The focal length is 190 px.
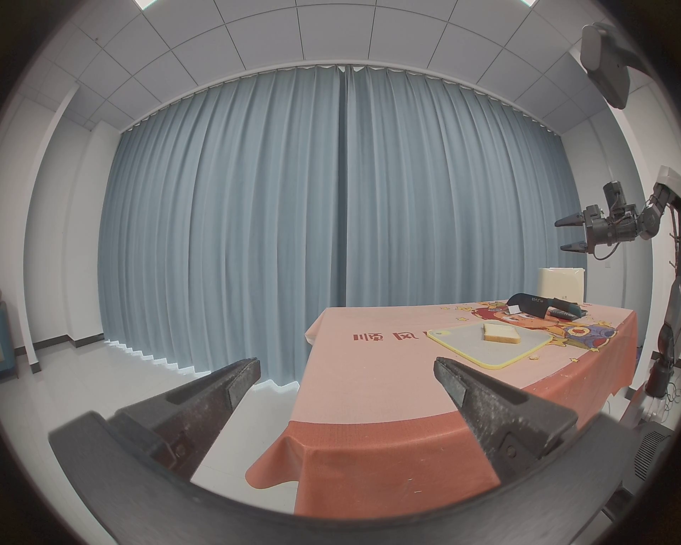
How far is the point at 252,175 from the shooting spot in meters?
1.18

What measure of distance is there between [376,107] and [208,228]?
5.401 ft

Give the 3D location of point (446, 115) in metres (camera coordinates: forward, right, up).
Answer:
(1.229, 0.971, 1.420)

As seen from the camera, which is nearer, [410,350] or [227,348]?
[410,350]

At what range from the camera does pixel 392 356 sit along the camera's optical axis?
29.9cm

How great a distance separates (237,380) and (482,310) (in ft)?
2.46

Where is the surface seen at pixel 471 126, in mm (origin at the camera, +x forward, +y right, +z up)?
(1208, 1210, 1337)

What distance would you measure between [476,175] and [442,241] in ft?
2.30

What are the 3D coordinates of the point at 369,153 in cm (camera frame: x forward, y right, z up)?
(120.8, 20.9, 85.3)

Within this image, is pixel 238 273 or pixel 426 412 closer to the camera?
pixel 426 412

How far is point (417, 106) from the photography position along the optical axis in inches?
46.91

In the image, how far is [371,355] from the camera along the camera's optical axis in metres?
0.31

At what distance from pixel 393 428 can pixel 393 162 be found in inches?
58.25

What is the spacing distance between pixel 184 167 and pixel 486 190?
2.58 metres

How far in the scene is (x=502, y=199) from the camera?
1212 mm

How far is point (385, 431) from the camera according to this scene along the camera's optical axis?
0.14 meters

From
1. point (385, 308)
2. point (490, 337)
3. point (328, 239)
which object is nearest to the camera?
point (490, 337)

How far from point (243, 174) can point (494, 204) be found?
1999mm

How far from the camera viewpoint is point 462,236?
48.96 inches

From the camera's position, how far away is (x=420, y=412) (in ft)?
0.52

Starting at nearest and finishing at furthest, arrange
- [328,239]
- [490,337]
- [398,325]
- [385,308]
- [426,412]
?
1. [426,412]
2. [490,337]
3. [398,325]
4. [385,308]
5. [328,239]

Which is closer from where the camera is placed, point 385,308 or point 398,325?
point 398,325

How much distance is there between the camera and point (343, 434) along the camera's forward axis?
5.36 inches
